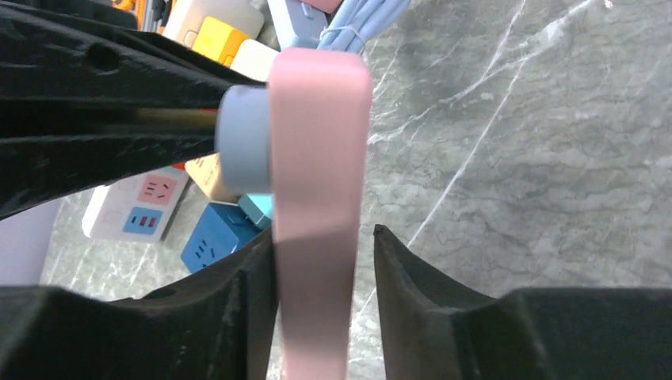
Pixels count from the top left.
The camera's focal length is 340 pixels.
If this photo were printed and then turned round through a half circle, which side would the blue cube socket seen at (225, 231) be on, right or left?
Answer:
right
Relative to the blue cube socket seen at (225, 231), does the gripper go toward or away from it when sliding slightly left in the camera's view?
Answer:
toward
